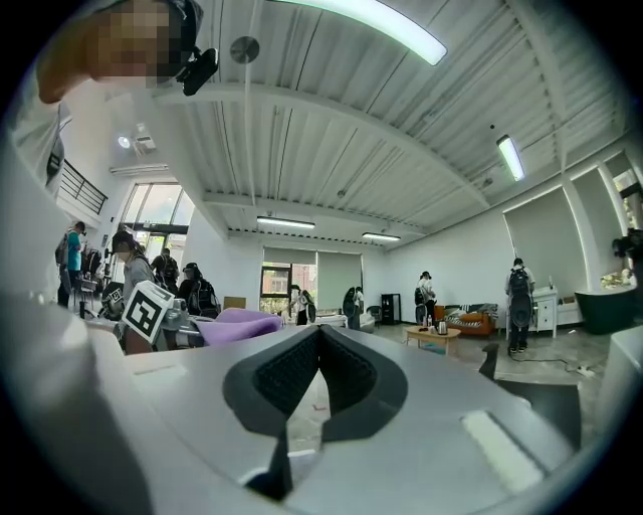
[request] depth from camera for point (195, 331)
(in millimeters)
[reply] 178 millimeters.
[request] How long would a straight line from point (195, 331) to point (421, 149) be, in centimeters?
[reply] 231.2 centimeters.
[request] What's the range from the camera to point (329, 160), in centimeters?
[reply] 192.6 centimeters.
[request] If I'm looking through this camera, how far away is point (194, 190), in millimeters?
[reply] 1994 millimeters.
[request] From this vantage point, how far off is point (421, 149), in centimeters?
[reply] 143.8 centimeters.
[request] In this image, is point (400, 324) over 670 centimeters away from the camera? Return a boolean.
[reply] False
